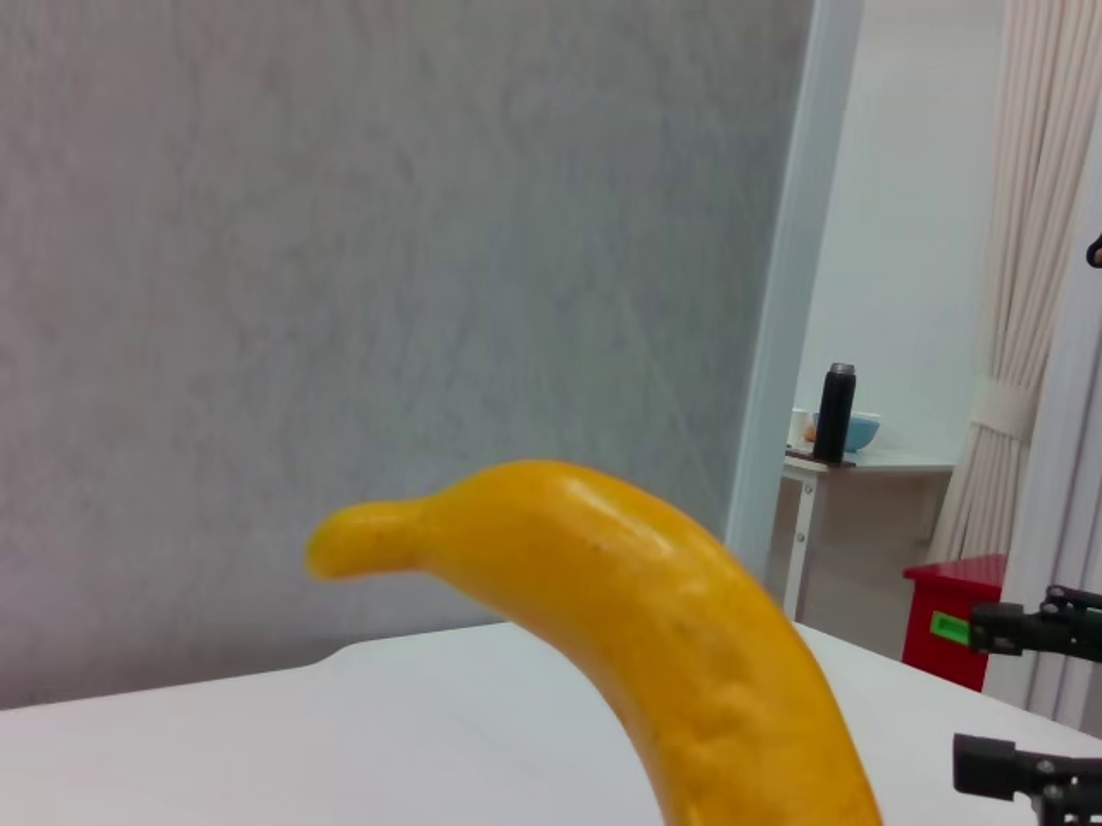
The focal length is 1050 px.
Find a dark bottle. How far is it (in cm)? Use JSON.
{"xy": [839, 386], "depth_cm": 210.3}
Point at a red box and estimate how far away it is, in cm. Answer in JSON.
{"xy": [947, 585], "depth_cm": 183.9}
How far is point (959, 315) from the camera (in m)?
2.370
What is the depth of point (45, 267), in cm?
51.8
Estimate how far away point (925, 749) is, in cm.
64.3
